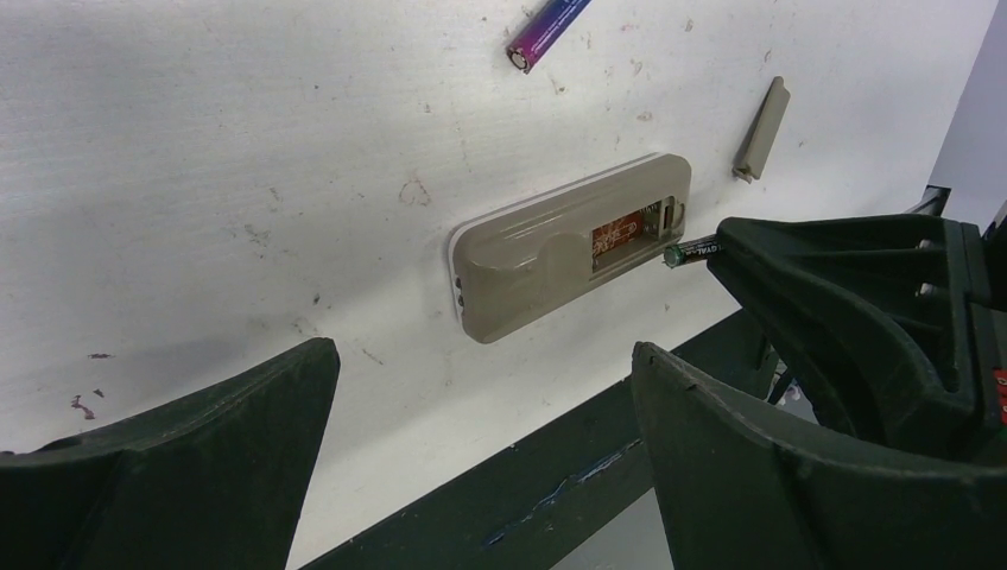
Check this for me: is the remote control narrower than 10 centimetres?
1) Yes
2) No
Answer: 1
I'm trying to figure out the layout here. Is the remote control on the left or the right of the held battery in the photo?
1) left
2) right
Answer: 1
In this photo, which way must the remote control travel vertically to reach the beige battery cover located at (760, 128): up or down?
1) down
2) up
Answer: 2
Horizontally in the image, is the remote control on the left or the right of the beige battery cover located at (760, 128)?
1) left
2) right
Answer: 1
Ignoring horizontal offset, is the held battery down or up from the beige battery cover located at (760, 128) in the frame?
1) up
2) down
Answer: 2
would the beige battery cover located at (760, 128) travel farther from the camera or closer to it on its way to the remote control?
1) closer
2) farther
Answer: 1
